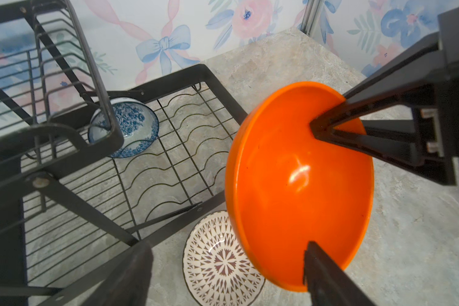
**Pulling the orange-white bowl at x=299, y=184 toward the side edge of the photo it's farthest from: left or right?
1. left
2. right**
1

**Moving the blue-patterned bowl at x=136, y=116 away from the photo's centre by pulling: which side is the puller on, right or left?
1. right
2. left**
2

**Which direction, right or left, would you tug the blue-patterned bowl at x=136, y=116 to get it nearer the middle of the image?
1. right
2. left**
1

